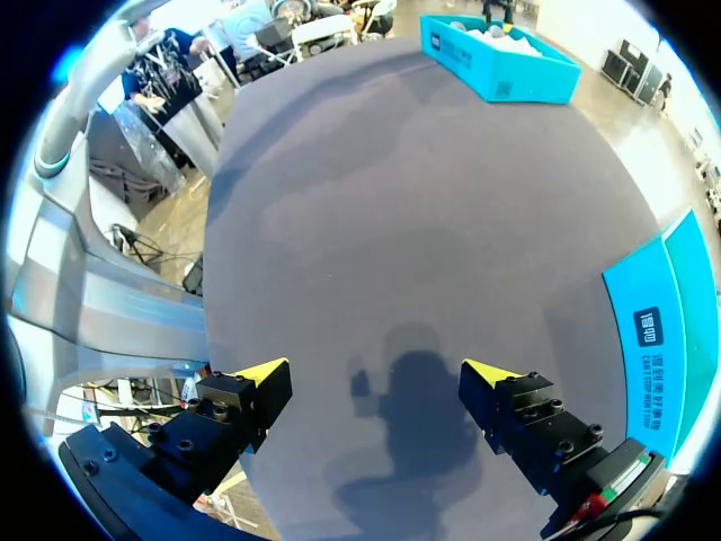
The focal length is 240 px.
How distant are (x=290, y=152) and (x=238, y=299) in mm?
291

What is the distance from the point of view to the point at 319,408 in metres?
0.265

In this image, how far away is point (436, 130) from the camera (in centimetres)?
36.0

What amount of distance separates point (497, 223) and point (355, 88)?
462 millimetres

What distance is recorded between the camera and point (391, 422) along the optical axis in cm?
24.9

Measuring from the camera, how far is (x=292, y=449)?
0.825ft

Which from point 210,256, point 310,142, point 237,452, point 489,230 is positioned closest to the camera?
point 237,452

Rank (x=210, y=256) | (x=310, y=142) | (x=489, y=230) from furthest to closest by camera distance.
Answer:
(x=310, y=142), (x=210, y=256), (x=489, y=230)

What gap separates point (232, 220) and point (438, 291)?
1.234ft

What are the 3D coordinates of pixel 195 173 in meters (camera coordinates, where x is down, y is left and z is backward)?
(-1.029, 1.791, -1.667)

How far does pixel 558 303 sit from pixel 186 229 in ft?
7.265

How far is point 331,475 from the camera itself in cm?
23.5

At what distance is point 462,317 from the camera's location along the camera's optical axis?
272 millimetres

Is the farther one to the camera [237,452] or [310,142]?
[310,142]

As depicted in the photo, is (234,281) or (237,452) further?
(234,281)

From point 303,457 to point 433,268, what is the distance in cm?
31.5

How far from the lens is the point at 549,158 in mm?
313

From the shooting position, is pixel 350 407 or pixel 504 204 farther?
pixel 504 204

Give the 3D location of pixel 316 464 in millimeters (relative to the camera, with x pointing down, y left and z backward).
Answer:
(257, 83, -241)

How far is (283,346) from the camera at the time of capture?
29.5 centimetres

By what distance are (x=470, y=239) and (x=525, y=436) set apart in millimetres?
277

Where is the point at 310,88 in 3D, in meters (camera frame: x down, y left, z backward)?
(-0.510, 0.179, -0.473)

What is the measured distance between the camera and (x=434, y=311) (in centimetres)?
27.9
